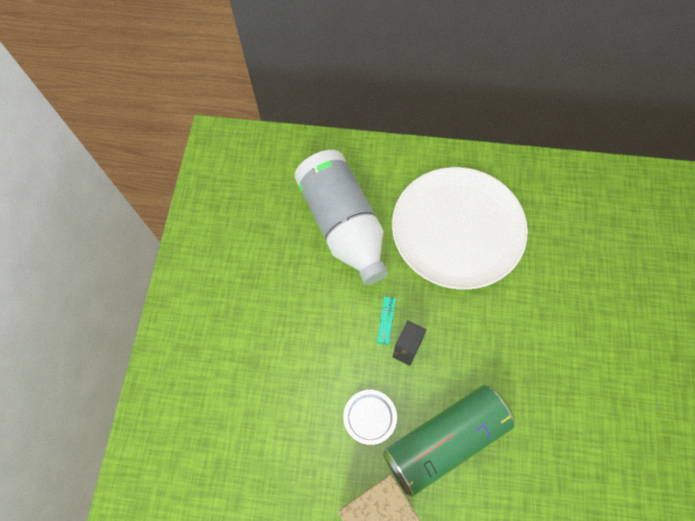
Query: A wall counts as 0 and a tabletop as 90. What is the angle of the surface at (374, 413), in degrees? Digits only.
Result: 90
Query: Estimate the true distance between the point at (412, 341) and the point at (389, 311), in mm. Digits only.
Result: 73
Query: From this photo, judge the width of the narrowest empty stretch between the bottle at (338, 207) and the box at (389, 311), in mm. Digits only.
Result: 20
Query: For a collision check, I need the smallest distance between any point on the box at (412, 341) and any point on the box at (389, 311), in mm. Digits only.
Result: 9
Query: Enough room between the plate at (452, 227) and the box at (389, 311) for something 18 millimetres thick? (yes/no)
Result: Yes
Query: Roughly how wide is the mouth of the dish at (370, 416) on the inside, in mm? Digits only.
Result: 49
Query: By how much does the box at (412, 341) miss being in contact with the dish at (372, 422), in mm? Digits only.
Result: 44
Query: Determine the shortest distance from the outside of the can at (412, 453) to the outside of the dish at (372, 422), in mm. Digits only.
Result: 10
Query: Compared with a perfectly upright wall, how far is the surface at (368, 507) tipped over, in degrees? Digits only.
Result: 90
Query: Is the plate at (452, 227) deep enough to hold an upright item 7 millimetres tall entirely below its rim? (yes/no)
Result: Yes
